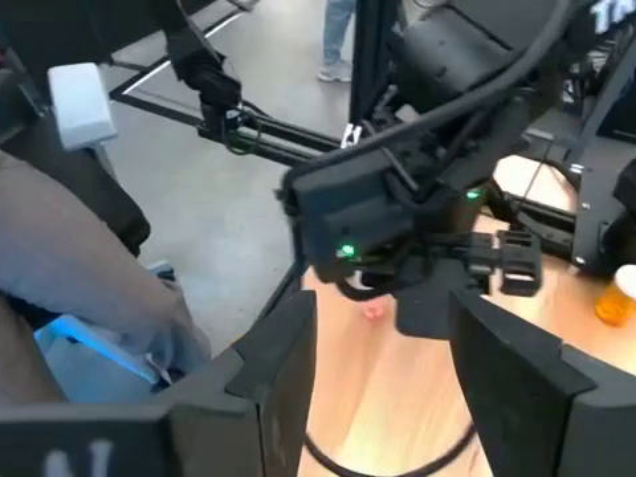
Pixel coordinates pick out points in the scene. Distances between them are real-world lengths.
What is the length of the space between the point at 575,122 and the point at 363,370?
7.775 ft

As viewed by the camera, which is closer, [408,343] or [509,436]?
[509,436]

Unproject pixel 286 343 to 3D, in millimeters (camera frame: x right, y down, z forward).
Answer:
(-5, 18, 76)

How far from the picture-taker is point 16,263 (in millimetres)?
708

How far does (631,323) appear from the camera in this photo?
47.7 cm

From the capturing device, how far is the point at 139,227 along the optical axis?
0.976m

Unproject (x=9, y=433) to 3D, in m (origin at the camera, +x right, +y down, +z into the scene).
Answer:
(-0.025, 0.016, 0.037)

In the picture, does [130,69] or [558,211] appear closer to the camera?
[558,211]

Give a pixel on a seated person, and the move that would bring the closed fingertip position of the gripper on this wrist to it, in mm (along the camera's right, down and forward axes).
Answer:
(20, 252), offset (-483, 4, 596)

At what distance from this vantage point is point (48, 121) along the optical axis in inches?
43.56

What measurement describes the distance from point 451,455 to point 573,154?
7.236ft

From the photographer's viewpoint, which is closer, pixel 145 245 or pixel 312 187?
pixel 312 187

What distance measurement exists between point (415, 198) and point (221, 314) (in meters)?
1.327

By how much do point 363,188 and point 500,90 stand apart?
8.4 cm

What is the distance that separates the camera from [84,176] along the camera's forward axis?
98.5cm

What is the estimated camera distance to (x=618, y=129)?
85.58 inches

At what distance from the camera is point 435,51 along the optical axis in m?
0.206

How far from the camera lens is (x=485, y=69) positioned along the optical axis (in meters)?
0.188
